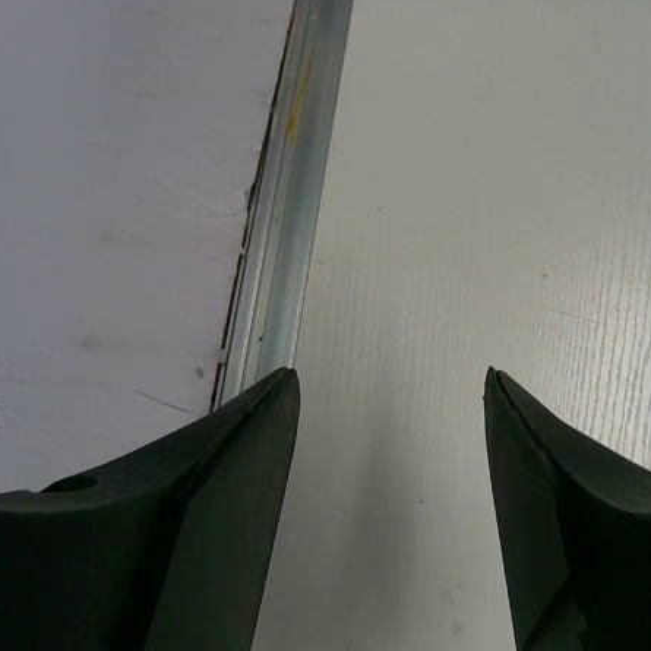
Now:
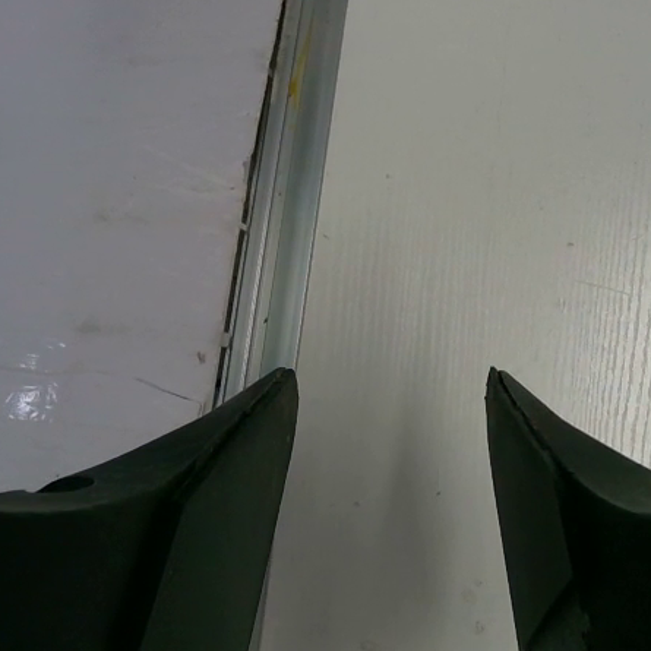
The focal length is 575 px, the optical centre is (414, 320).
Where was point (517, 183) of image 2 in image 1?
[496, 219]
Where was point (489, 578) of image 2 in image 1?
[467, 581]
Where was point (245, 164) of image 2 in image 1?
[246, 193]
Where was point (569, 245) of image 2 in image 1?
[543, 276]
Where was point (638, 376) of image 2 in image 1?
[603, 396]
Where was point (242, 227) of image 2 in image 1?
[241, 251]
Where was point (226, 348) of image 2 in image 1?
[222, 364]
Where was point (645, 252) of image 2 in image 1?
[611, 284]
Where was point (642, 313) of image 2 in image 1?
[608, 339]
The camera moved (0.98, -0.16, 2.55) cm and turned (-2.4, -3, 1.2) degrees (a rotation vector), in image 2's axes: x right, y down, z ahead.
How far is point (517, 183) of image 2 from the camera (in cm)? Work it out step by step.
Same point in image 1: (496, 219)
Lens distortion: small
Without the rotation = (496, 219) rotated by (2.4, 3, -1.2) degrees = (525, 191)
Shift in x = 525 - 517 = 8 px, too small to triangulate
Depth ≈ 29.6 cm
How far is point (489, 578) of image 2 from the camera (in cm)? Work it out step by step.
Same point in image 1: (467, 581)
Lens distortion: small
Without the rotation = (467, 581) rotated by (2.4, 3, -1.2) degrees = (501, 553)
Shift in y = 553 - 578 = -25 px
Pixels from centre = 553 - 320 = 233 px
Depth = (focal length * move down - pixels from centre * move ahead) / shift = (575 * (-0.16) - 233 * 2.55) / (-25) = (-92 - 594.15) / (-25) = -686.15 / (-25) = 27.4 cm
